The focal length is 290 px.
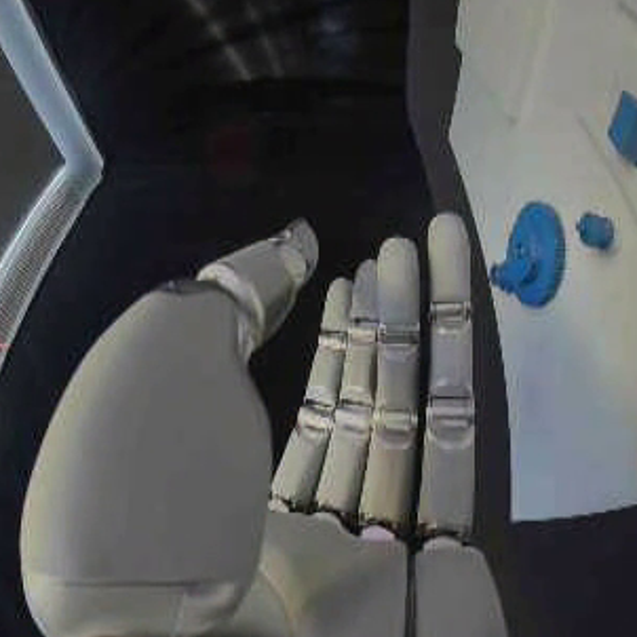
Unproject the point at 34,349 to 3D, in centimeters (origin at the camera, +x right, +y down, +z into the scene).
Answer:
(-105.6, 7.6, 71.4)

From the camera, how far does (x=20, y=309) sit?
0.745 meters

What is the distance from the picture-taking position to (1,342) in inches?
25.81

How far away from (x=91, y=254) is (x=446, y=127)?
120.3cm

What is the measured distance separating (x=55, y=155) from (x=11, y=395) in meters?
0.942

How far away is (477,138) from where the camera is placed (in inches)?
10.86

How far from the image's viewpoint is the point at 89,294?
2.639 ft

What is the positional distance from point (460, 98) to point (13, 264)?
150.4cm

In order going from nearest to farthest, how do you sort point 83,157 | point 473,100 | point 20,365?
point 473,100 < point 20,365 < point 83,157

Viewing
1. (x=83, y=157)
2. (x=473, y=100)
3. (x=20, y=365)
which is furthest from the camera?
(x=83, y=157)

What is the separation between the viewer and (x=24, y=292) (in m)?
0.769

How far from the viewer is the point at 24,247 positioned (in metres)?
0.780

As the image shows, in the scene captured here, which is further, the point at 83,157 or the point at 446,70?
the point at 83,157

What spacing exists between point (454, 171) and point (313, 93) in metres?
1.038

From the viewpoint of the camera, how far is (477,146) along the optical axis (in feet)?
0.914

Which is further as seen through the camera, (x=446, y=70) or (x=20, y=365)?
(x=20, y=365)

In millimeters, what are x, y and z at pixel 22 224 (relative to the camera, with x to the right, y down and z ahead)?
(-1284, -380, 786)

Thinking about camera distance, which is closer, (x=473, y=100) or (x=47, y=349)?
(x=473, y=100)

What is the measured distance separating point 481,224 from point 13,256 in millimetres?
1518

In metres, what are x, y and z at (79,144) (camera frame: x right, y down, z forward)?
(-1.117, -0.727, 0.970)

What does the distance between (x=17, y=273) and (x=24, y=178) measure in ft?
1.227

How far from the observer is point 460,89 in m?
0.297

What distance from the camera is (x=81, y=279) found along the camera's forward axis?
838mm
